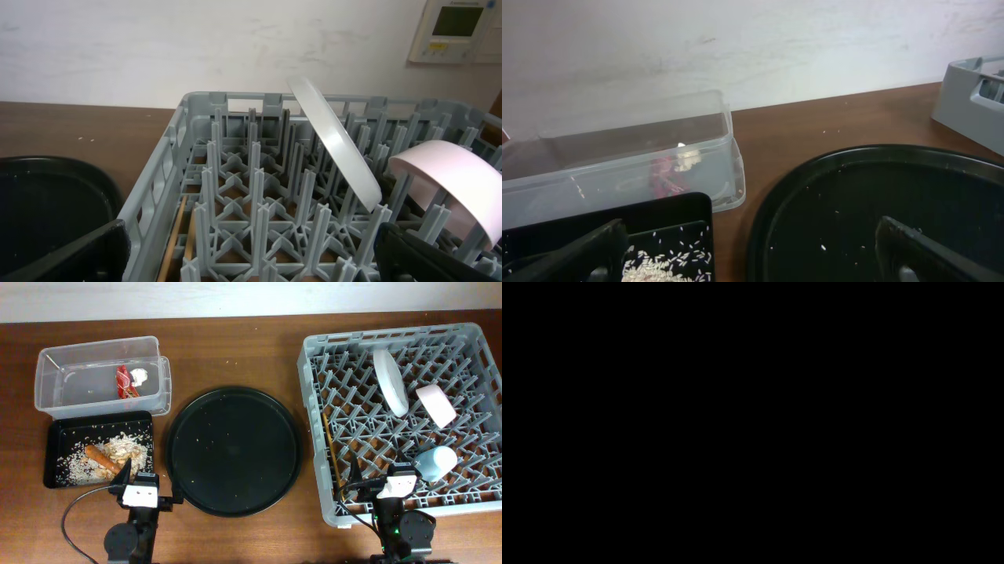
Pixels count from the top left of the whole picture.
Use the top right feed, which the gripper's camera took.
- Calculate the distance from the tub @ column 620, row 169 to the surface at column 895, row 108. (in centimetres) Leave out the unit.
= 53.4
- Depth of the tub @ column 620, row 169 from the viewer? (in centimetres) Leave out the unit.
= 28.5
- Estimate the camera's range to the surface at column 858, row 232. (in centimetres) Leave out the unit.
= 28.6
- Say whether the surface at column 895, row 108 sits closer to the lens than the surface at column 753, row 223 does. Answer yes or no.
= no
- Does the camera see the surface at column 587, row 189 at a greater distance than the surface at column 691, row 35? Answer yes or no.
= no
- how far away is the surface at column 897, row 212 from the camera in this shot
(in centimetres) Leave out the unit.
= 30.5
- How far back from the lens is the surface at column 581, row 269? (in centimetres) Leave out the unit.
= 7.0
